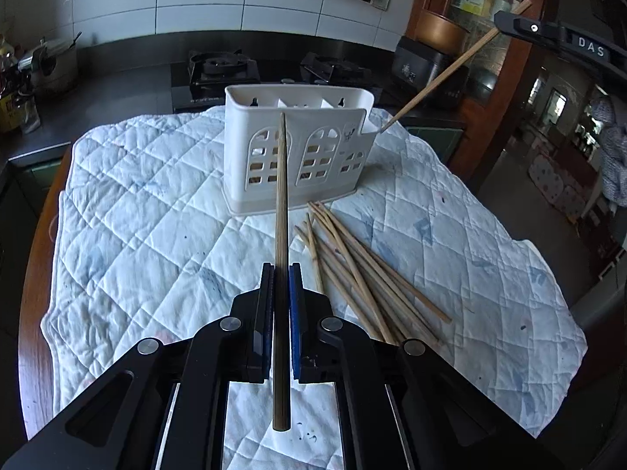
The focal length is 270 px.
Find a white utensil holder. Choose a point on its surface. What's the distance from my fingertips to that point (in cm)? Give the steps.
Where the fingertips would meet: pixel (282, 273), depth ≈ 13.1 cm
White utensil holder: pixel (331, 133), depth ≈ 28.3 cm
Forward = object depth − fingertip depth = 28.3 − 13.1 = 15.2 cm
Right of the fingertips ≈ 5.3 cm
Down from the fingertips ≈ -11.1 cm
Distance = √(forward² + right² + down²) = √(15.2² + 5.3² + (-11.1)²) = 19.6 cm
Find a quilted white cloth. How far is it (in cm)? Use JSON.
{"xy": [153, 256], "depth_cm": 26.3}
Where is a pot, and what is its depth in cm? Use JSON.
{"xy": [437, 31], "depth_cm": 71.9}
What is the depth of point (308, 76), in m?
0.865
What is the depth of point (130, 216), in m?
0.295
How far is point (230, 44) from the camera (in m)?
0.864
